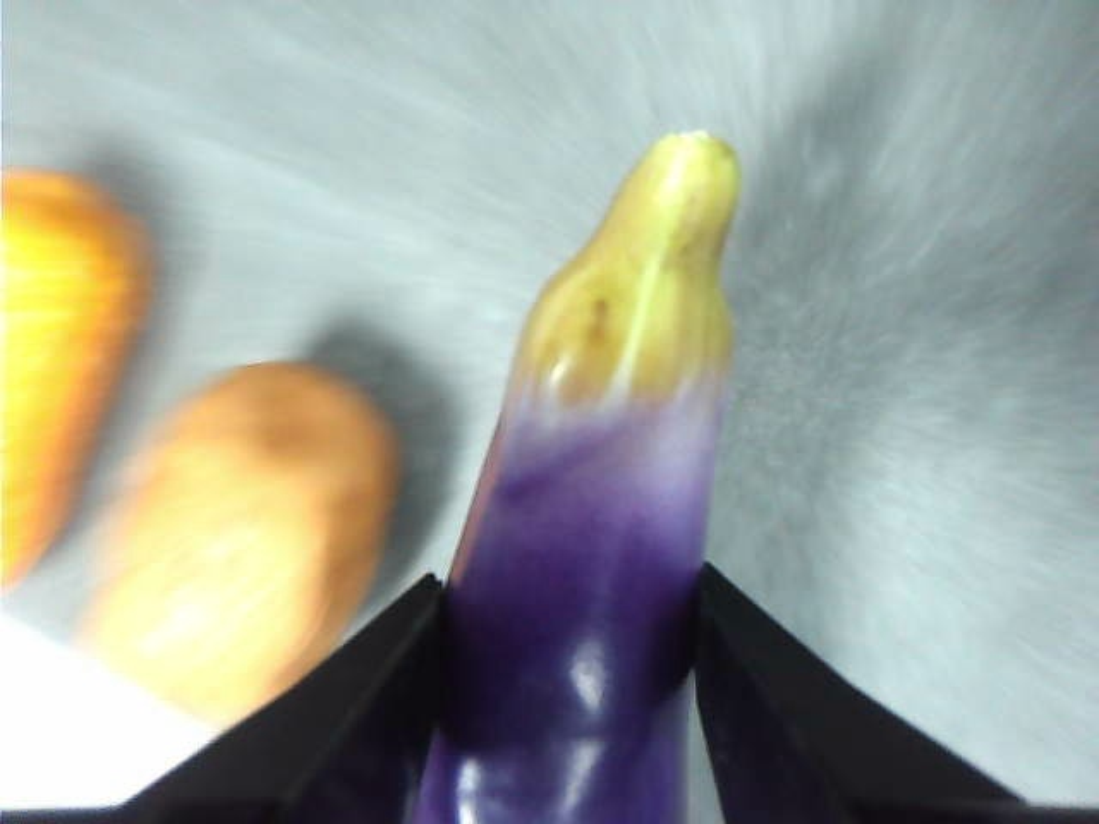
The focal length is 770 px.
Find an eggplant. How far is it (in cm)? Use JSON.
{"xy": [577, 562], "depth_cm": 9.6}
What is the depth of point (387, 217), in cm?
18.9
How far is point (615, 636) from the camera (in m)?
0.10
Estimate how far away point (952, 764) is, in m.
0.07
